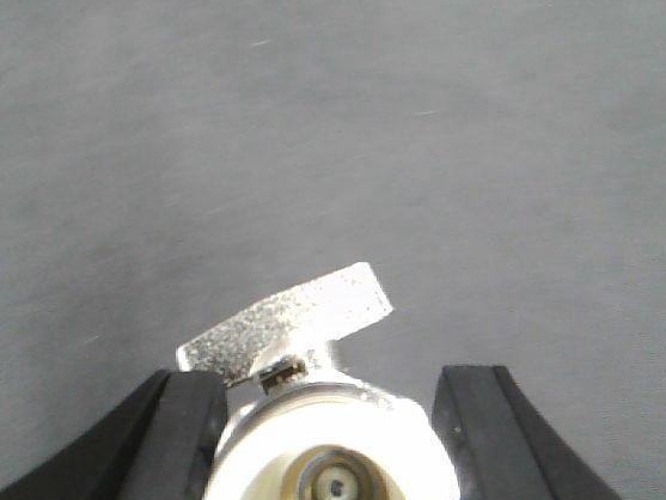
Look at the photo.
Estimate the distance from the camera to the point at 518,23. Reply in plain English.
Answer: The depth is 56.5 cm.
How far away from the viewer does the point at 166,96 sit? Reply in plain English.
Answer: That's 53.1 cm.
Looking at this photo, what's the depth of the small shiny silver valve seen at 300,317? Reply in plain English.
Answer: Depth: 15.2 cm.
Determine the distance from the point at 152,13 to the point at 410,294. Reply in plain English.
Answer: 37.2 cm or so.
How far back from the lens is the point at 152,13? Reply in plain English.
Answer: Roughly 57.0 cm from the viewpoint.
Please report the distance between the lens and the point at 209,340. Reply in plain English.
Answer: The camera is 15.7 cm from the point at 209,340.
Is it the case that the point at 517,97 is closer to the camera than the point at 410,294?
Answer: No
